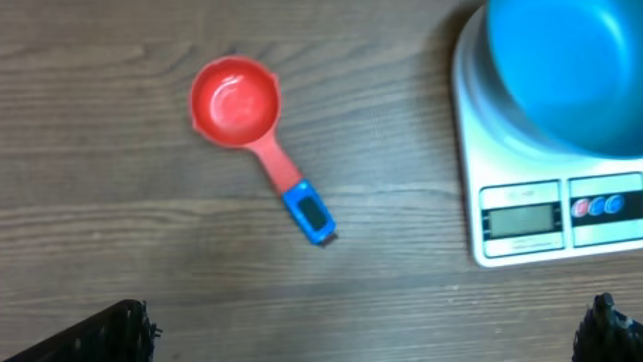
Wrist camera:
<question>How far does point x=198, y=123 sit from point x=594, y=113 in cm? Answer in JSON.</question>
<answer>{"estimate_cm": 29.6}</answer>
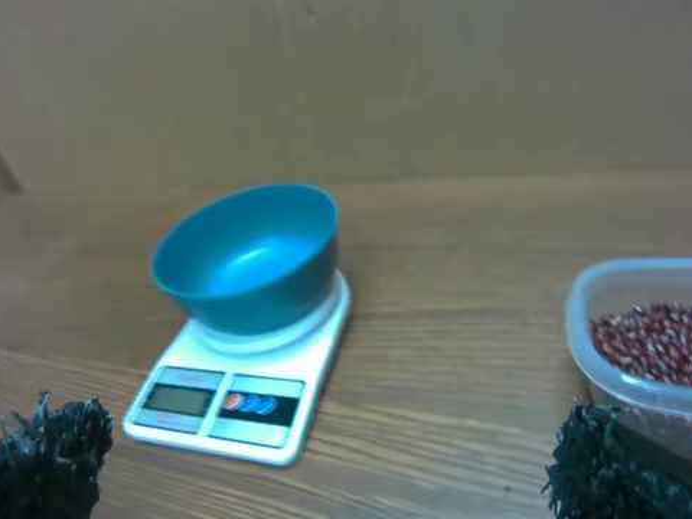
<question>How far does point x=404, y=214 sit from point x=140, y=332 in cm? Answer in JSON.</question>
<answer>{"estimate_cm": 33.0}</answer>
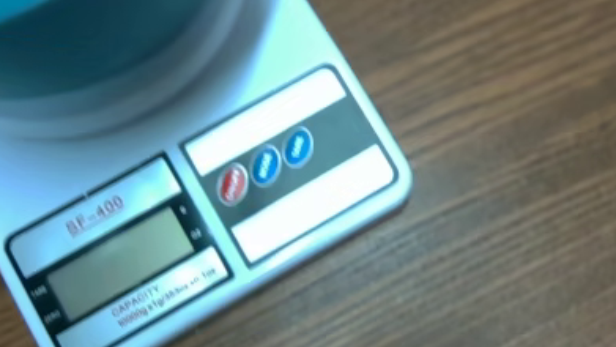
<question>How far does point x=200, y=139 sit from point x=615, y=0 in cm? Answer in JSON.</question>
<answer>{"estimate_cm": 19.4}</answer>
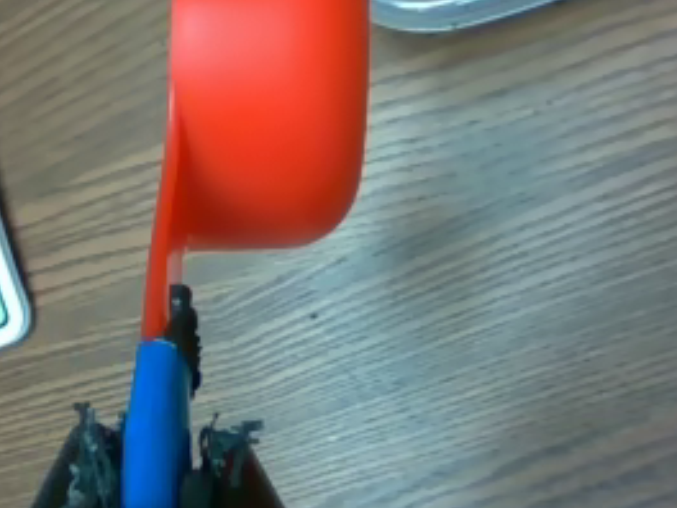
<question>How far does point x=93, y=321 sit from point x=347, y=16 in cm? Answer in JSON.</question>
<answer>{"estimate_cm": 28.3}</answer>
